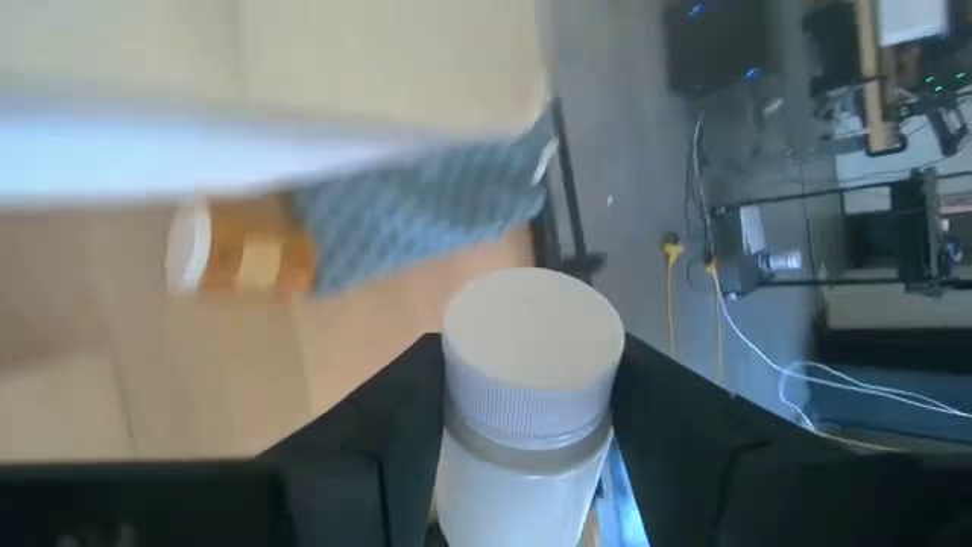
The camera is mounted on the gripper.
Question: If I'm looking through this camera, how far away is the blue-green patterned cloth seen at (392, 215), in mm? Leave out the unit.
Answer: 325

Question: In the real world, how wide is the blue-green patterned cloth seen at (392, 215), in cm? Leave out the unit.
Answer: 7.0

